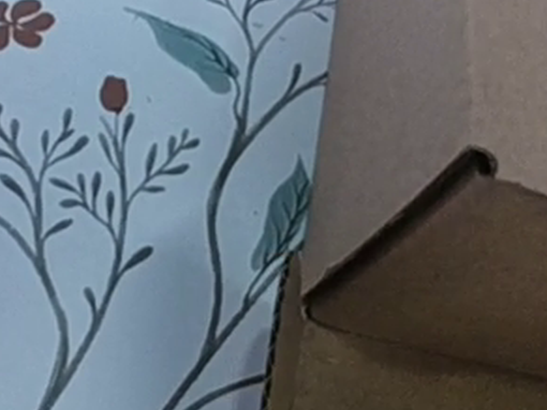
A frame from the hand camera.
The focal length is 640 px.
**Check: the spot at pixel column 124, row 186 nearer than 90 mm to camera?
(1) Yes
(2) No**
2

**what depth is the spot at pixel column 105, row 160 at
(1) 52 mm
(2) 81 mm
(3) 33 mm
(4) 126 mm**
4

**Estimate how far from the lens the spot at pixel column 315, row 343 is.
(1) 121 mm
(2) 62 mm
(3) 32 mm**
1

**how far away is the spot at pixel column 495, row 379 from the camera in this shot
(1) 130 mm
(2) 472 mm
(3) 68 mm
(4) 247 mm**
1

